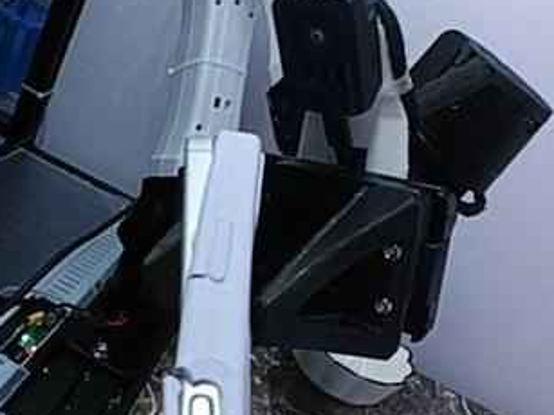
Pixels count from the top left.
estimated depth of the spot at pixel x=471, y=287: 29.3 in.
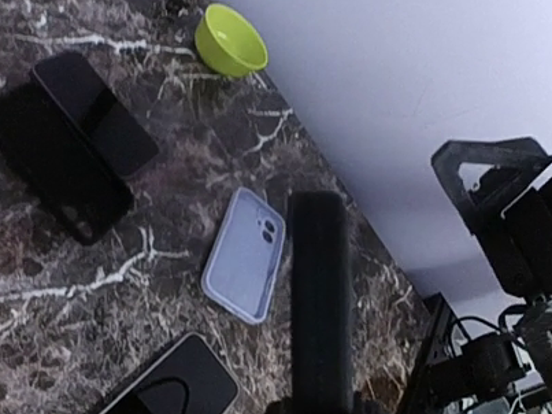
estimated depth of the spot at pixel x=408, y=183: 30.0 in.
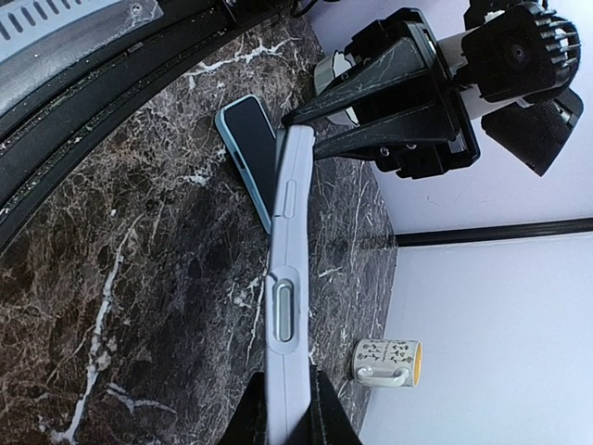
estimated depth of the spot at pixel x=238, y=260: 12.2 in.
